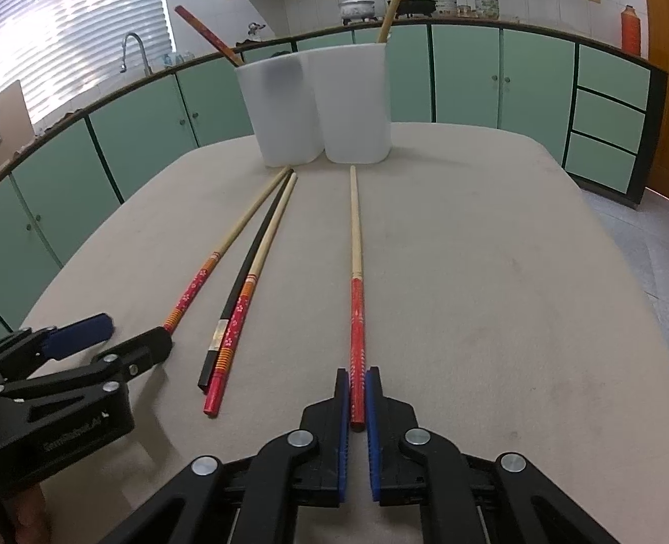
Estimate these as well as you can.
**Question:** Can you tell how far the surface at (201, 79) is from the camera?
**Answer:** 1297 mm

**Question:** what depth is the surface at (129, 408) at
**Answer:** 91 mm

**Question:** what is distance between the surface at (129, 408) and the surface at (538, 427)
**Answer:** 160 mm

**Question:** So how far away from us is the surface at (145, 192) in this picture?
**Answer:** 389 mm

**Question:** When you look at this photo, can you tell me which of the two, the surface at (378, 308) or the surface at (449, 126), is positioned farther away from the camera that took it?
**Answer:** the surface at (449, 126)

